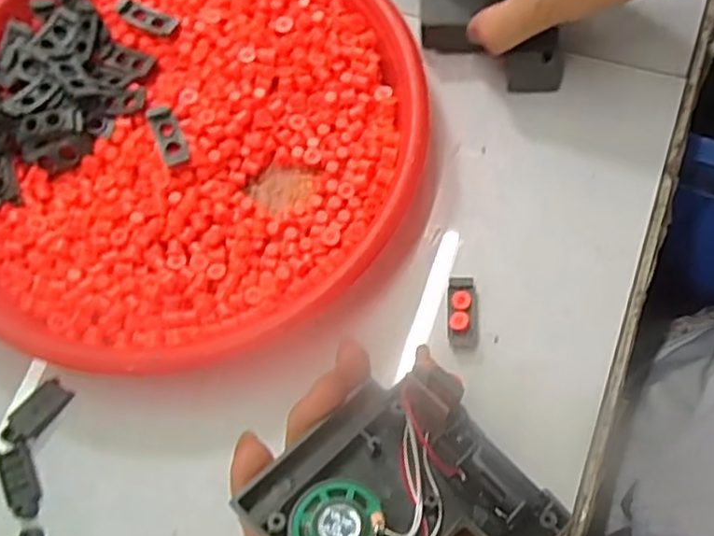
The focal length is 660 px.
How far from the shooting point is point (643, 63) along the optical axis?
0.363 metres

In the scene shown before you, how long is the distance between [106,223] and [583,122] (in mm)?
250

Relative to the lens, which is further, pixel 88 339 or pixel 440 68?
pixel 440 68

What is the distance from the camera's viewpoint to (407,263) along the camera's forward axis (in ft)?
1.117

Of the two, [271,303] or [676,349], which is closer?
[271,303]

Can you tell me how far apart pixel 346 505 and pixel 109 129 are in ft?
0.846

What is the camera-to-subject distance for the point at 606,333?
12.27 inches

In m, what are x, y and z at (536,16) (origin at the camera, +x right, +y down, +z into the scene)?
(0.087, -0.119, 0.324)

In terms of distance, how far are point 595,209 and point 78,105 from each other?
272mm

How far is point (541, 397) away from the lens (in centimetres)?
30.5

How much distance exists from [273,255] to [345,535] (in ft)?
0.579

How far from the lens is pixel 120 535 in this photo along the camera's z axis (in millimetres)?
307

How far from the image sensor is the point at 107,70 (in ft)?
1.288

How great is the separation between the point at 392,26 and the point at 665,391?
0.257 metres

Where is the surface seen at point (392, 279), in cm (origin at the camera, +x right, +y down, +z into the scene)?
(1.9, 0.7, 33.9)

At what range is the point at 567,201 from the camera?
339 millimetres

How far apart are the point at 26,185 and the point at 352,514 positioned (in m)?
0.263

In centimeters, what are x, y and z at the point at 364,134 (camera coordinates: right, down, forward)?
(0.6, -6.8, 35.4)

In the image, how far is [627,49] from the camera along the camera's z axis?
14.40 inches

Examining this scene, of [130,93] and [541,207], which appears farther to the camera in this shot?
[130,93]

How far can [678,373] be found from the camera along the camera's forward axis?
0.370 meters
